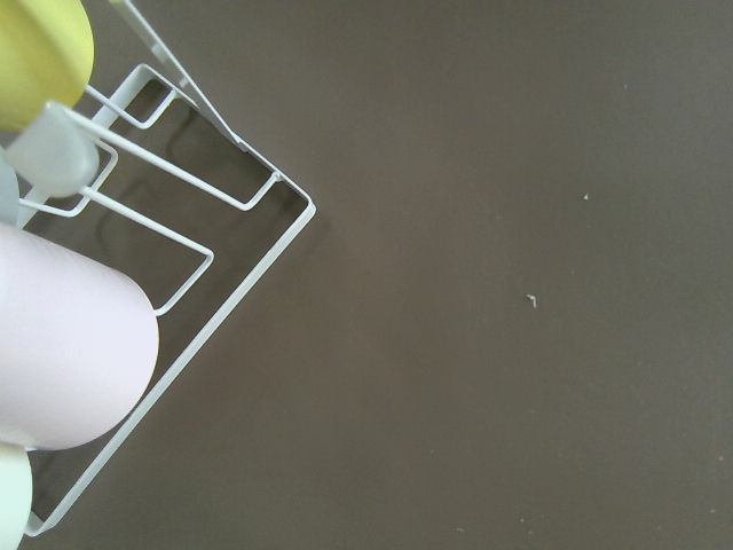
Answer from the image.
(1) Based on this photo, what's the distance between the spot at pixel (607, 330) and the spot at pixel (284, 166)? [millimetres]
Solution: 198 mm
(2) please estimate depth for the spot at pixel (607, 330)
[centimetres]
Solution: 28.2 cm
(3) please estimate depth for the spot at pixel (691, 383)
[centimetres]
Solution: 27.6 cm
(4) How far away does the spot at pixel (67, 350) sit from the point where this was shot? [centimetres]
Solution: 17.1 cm
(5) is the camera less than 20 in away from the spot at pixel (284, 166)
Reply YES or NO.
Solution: YES
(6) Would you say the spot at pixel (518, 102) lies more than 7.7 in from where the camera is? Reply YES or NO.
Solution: YES
